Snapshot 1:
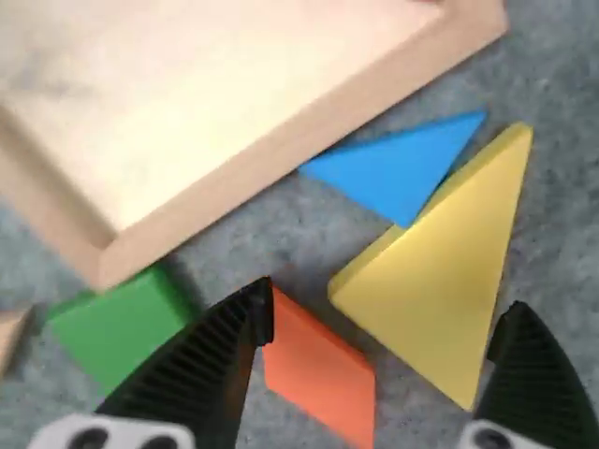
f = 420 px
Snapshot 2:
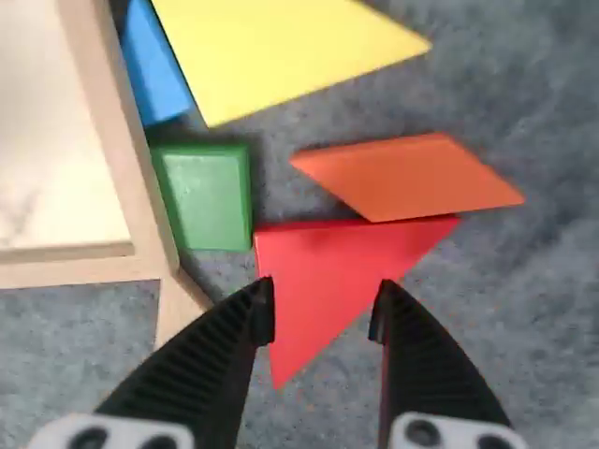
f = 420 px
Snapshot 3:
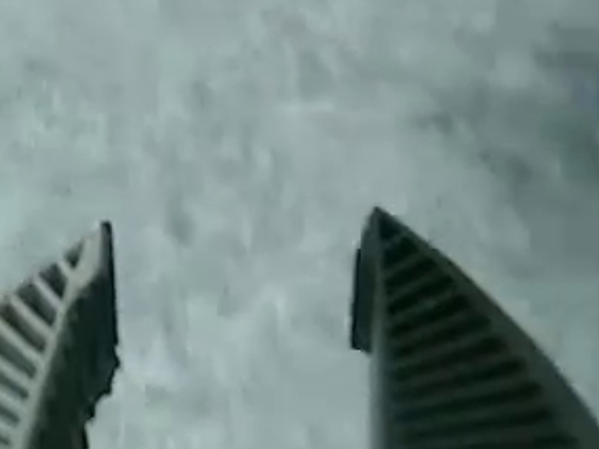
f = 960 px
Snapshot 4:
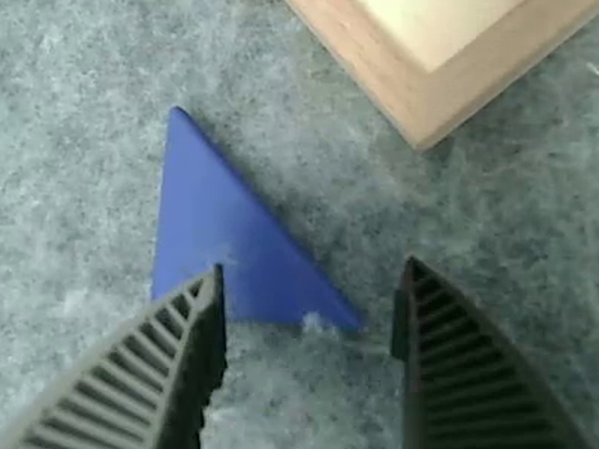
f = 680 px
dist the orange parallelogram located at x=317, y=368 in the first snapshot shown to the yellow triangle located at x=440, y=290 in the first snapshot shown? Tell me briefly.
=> It comes to 48 mm.
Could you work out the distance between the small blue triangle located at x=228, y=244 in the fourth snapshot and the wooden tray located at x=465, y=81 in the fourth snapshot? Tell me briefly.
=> About 57 mm apart.
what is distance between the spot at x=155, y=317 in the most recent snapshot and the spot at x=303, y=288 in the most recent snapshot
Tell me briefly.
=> I get 35 mm.
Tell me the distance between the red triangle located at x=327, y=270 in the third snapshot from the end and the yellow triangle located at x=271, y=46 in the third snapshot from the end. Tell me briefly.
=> Close to 75 mm.
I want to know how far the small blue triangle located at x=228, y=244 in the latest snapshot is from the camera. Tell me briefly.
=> About 141 mm from the camera.
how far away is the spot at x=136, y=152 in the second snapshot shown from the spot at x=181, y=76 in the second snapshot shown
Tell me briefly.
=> Straight line: 26 mm.
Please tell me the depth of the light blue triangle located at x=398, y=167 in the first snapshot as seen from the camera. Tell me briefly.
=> It's 115 mm away.
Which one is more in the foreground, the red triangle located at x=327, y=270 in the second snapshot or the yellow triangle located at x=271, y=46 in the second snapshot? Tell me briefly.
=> That's the yellow triangle.
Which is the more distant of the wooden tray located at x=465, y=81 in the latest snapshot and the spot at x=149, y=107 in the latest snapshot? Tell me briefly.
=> The spot at x=149, y=107 in the latest snapshot.
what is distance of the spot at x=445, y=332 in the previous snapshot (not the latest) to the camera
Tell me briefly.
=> The spot at x=445, y=332 in the previous snapshot (not the latest) sits about 106 mm away.
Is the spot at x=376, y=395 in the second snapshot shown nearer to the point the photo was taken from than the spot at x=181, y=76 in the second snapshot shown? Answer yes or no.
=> no
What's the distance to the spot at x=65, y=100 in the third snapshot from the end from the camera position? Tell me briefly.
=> It's 130 mm away.
